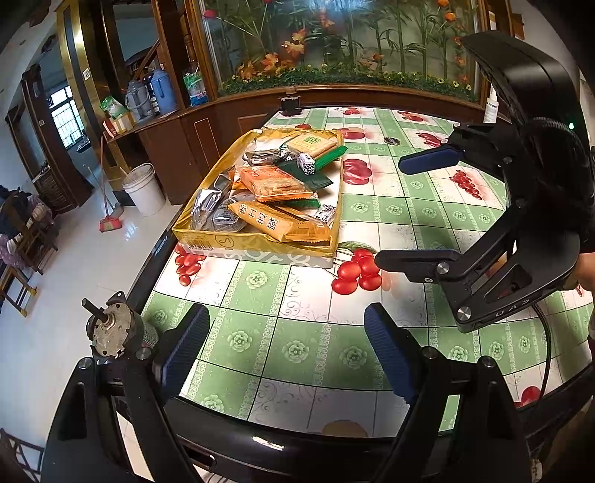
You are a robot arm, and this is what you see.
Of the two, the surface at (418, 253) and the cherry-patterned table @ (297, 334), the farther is the cherry-patterned table @ (297, 334).
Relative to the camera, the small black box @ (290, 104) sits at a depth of 0.60 metres.
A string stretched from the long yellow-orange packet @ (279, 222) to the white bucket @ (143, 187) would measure 1.80 metres.
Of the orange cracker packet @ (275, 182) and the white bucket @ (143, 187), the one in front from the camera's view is the orange cracker packet.
